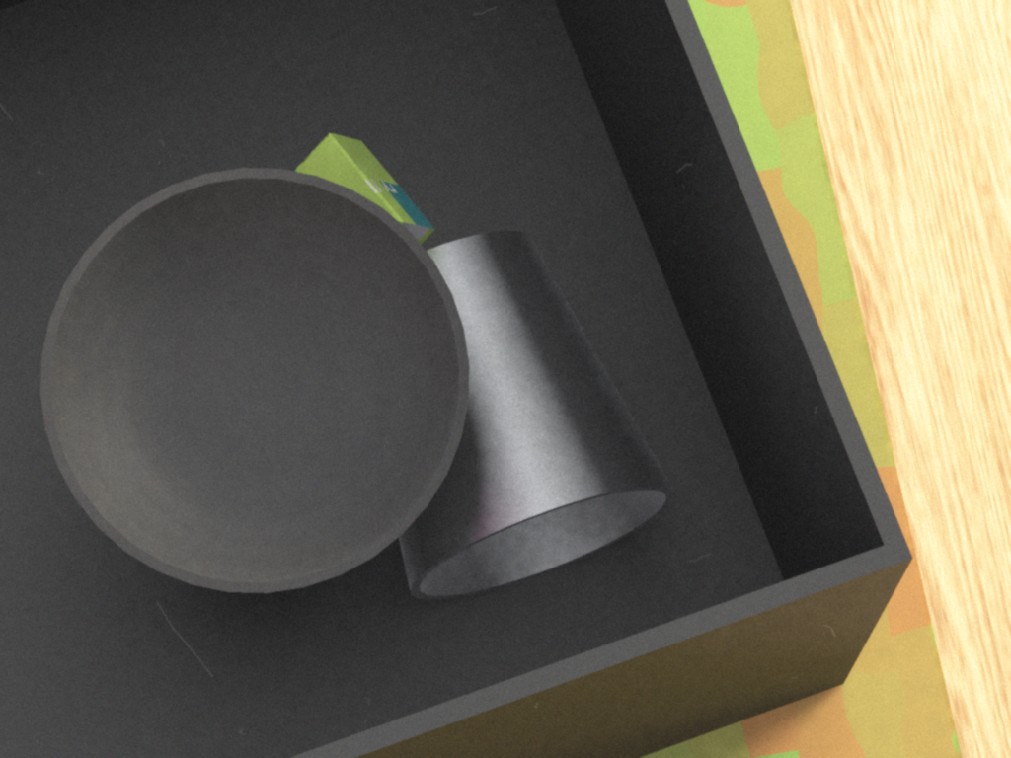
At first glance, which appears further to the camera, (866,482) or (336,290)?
(336,290)

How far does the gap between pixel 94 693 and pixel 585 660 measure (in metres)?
0.220

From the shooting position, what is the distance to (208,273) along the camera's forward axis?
1.311m

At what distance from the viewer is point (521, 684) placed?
1195 mm

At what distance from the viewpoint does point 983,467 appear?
218.7cm

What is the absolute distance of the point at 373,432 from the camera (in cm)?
130.5

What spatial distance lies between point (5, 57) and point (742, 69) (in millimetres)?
234

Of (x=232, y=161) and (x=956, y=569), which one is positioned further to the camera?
(x=956, y=569)

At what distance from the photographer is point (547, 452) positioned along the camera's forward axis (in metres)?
1.300

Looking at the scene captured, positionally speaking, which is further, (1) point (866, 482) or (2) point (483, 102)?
(2) point (483, 102)

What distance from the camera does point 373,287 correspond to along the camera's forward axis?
4.284ft

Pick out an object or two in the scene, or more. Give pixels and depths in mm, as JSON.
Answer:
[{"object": "cup", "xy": [527, 435], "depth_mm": 1302}]

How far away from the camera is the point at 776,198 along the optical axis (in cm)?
141.3

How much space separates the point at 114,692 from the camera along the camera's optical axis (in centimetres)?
136.0

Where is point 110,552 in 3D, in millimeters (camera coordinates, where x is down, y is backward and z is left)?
(53, -1371, 121)

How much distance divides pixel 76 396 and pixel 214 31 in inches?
6.76

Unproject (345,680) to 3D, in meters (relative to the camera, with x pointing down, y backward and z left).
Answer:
(0.092, -1.363, 0.049)

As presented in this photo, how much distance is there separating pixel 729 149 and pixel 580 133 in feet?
0.592
